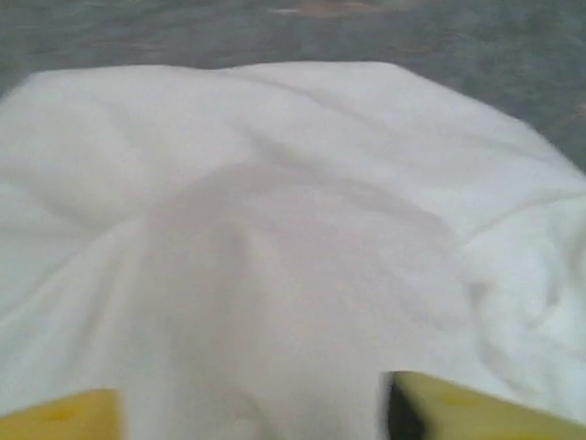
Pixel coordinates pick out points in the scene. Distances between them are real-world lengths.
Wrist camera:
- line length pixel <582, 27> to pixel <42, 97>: 30.3cm
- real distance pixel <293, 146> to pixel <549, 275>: 13.5cm
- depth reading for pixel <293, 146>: 24.6cm
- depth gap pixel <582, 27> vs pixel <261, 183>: 8.4cm
